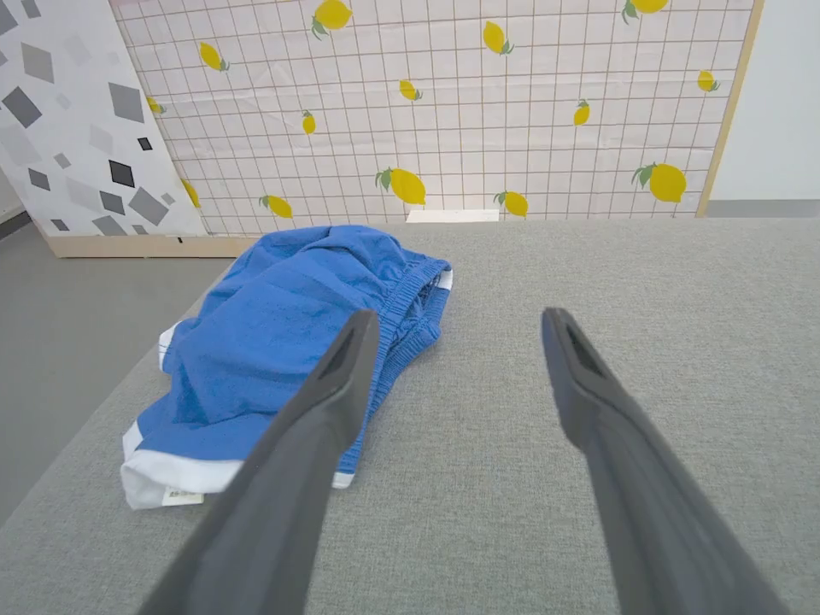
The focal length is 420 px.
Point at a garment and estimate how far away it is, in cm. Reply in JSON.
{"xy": [321, 272], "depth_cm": 26.6}
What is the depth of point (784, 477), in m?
0.212
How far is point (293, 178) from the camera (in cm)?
99.0
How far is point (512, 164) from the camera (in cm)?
91.7
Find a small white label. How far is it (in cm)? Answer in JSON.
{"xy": [177, 498], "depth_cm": 21.3}
